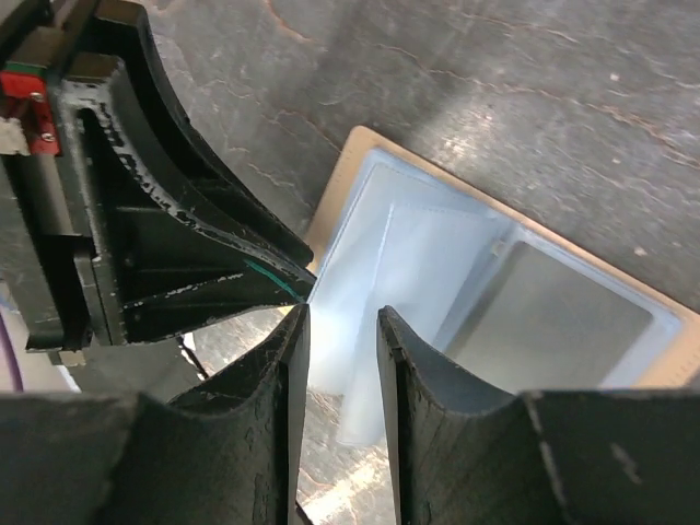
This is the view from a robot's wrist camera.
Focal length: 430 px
What's the camera's distance to the surface at (587, 131)? (Unit: cm)
15.6 centimeters
Check: the surface at (415, 233) nearer than 40 centimeters to camera? Yes or no?
yes
Tell me whether the surface at (470, 291) is closer to the camera than the surface at (372, 383). Yes or no?
yes
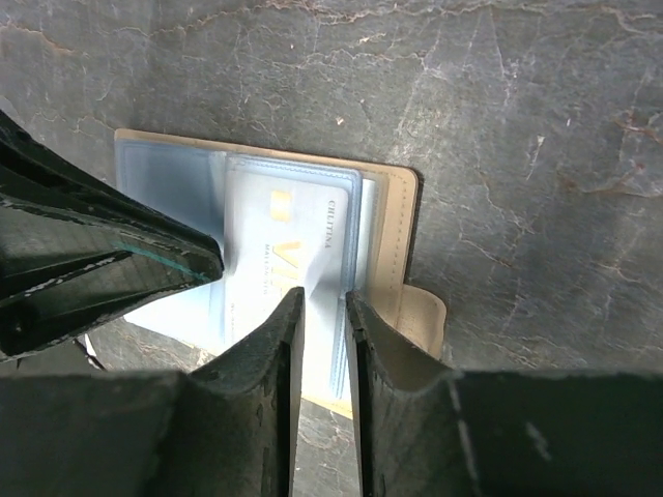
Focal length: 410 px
What's the camera's distance to the surface at (473, 106)? (Unit: cm)
12.2 centimeters
Check: the surface at (351, 105) nearer than 30 centimeters to camera? Yes or no?
yes
Tell me whether the surface at (113, 89) is closer to the camera than the surface at (392, 125). Yes or no?
no
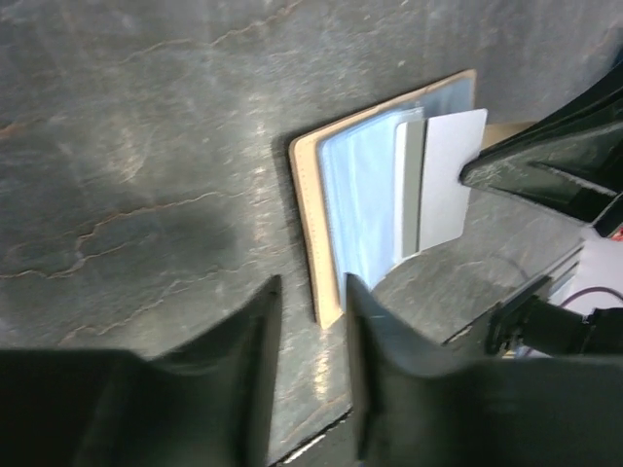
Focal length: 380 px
What's the camera's distance to the surface at (153, 282)? (Unit: cm)
13.5 centimeters
Check: the surface at (509, 348) nearer than 74 centimeters to camera? Yes or no?
yes
Tell me whether the surface at (269, 120) is closer to the camera than the surface at (88, 144). Yes or no?
no
